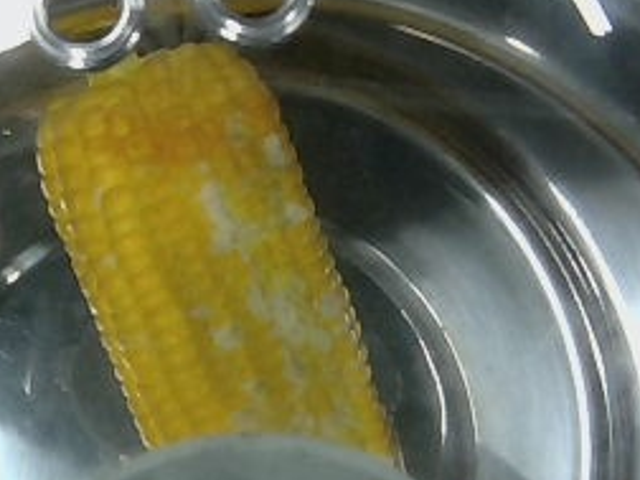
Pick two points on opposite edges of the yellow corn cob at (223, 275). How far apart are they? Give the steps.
Actual size: about 4.9 cm
Edges: (96, 323), (324, 237)
Apparent size = sqrt((324 - 96)^2 + (323 - 237)^2) = 244 px
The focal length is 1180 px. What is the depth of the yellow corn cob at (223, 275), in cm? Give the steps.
Distance = focal length * actual size / apparent size = 1180 * 4.9 / 244 = 23.7 cm
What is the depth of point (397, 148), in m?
0.259
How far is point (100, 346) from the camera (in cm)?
28.4
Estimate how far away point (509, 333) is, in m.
0.270
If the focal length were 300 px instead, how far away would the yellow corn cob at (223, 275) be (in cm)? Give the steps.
Distance = focal length * actual size / apparent size = 300 * 4.9 / 244 = 6.0 cm
